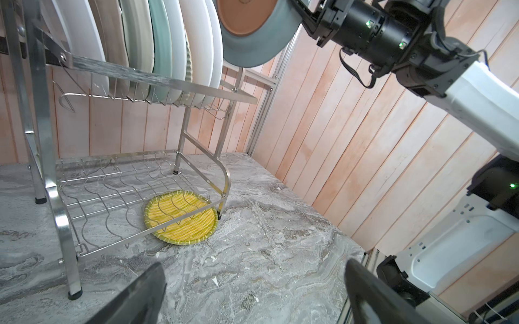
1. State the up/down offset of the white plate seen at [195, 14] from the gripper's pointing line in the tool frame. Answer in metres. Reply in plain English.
In the wrist camera image, the vertical offset of the white plate seen at [195, 14] from the gripper's pointing line is 0.154 meters up.
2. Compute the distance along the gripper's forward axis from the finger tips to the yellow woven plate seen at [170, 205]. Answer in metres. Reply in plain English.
The gripper's remaining advance to be level with the yellow woven plate seen at [170, 205] is 0.329 meters.
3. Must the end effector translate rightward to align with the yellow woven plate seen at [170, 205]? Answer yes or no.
no
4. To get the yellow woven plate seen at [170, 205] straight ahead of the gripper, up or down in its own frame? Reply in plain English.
To aim directly at the yellow woven plate seen at [170, 205], the end effector must shift, in its own frame, down.
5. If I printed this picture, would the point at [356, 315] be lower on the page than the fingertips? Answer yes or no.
Yes.
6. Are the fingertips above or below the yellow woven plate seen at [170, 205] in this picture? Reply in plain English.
The fingertips appear below the yellow woven plate seen at [170, 205] in the picture.
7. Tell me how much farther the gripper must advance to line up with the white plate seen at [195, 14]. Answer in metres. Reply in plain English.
Projected onto the approach axis, the distance from the fingertips to the white plate seen at [195, 14] comes to 0.262 meters.
